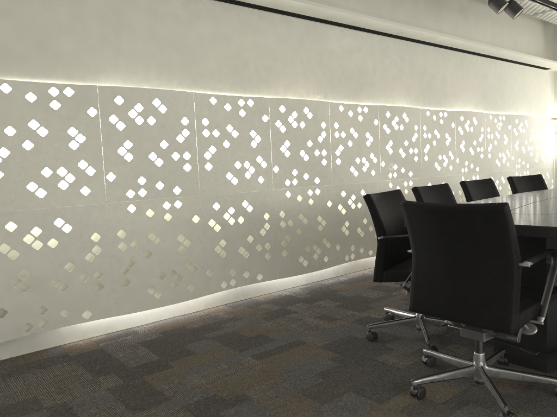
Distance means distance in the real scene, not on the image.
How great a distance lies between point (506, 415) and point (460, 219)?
670 millimetres

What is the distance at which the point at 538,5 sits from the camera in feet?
16.7

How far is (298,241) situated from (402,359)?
1.52 m

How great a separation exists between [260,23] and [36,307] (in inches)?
91.6

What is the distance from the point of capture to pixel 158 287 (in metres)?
2.90

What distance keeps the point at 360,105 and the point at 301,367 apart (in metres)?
2.50

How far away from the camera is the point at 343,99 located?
3.95m

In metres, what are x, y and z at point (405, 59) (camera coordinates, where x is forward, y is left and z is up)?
(4.44, -1.17, 1.38)

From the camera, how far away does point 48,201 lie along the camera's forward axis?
2.50m

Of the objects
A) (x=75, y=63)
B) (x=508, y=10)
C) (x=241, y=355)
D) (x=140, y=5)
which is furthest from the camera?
(x=508, y=10)

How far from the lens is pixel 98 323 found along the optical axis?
2.76 m

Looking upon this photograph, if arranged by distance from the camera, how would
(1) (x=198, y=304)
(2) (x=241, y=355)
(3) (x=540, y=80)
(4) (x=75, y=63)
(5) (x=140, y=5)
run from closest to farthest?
1. (2) (x=241, y=355)
2. (4) (x=75, y=63)
3. (5) (x=140, y=5)
4. (1) (x=198, y=304)
5. (3) (x=540, y=80)

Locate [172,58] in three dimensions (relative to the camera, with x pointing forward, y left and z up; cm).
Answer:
(299, 66, 93)

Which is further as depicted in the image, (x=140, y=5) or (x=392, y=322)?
(x=140, y=5)

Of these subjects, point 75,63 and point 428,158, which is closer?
point 75,63

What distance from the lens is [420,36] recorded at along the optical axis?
430 cm

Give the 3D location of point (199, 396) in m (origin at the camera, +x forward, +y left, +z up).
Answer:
(1.95, 0.32, -0.76)

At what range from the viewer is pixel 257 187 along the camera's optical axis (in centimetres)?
334

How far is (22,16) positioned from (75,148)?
71 cm

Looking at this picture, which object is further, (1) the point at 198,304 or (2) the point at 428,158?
(2) the point at 428,158

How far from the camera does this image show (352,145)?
395 cm

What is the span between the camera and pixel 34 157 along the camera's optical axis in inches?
96.9

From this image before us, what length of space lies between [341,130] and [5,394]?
2848mm
